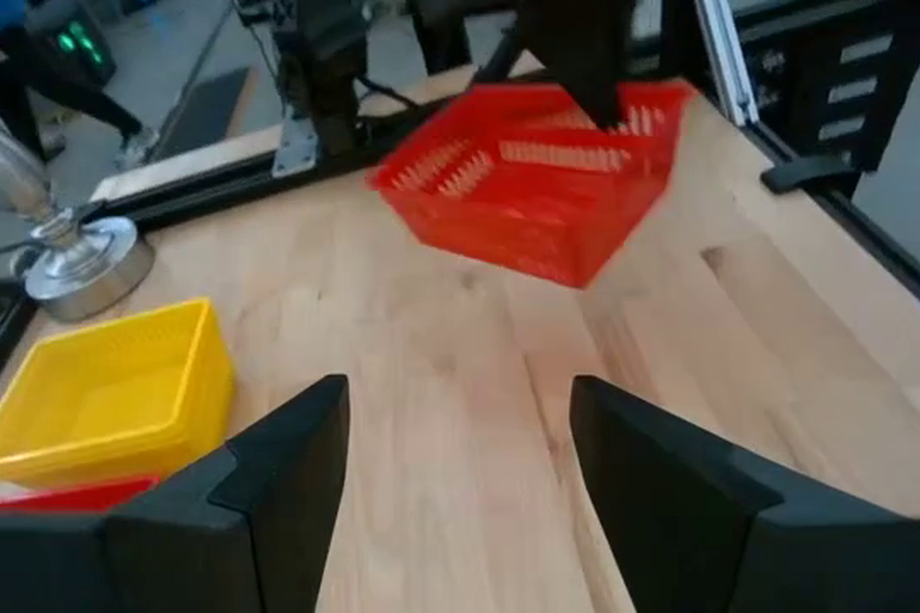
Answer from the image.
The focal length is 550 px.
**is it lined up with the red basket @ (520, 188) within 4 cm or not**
No

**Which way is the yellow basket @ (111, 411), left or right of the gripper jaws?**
Left

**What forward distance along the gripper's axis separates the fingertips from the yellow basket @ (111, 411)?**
Roughly 27.8 cm

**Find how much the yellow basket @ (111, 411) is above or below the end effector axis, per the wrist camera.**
Down 16.3 cm

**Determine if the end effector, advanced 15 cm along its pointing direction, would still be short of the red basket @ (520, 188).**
Yes

